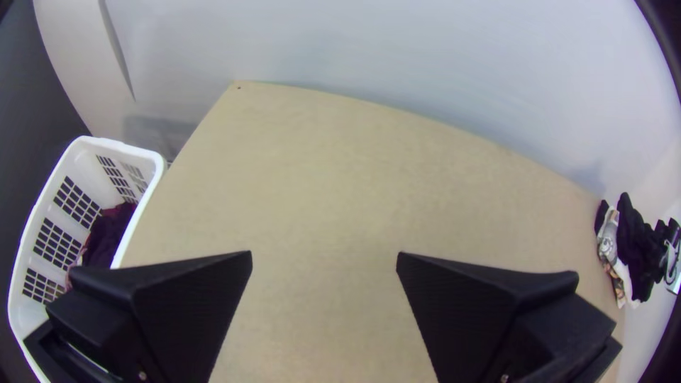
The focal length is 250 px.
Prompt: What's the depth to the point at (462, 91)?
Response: Approx. 38.7 centimetres

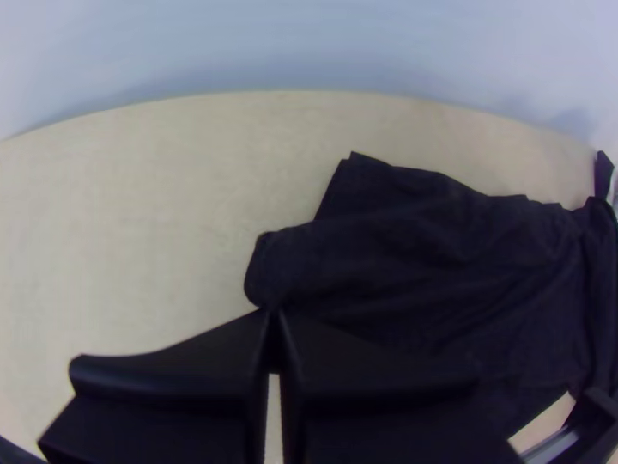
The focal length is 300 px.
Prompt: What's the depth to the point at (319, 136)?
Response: Approx. 26.6 centimetres

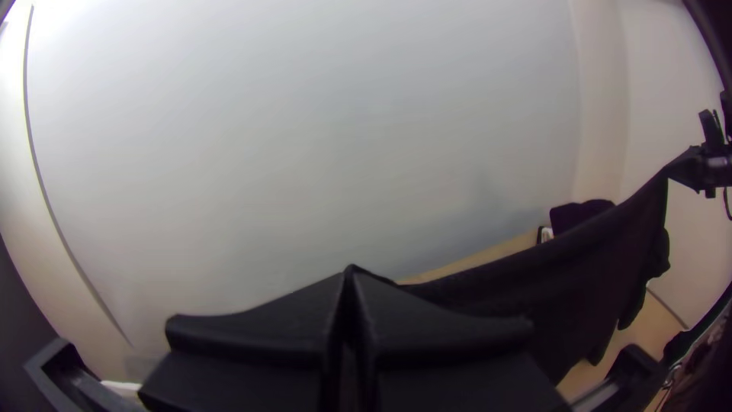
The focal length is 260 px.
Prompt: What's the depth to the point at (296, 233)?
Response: Approx. 59.2 centimetres

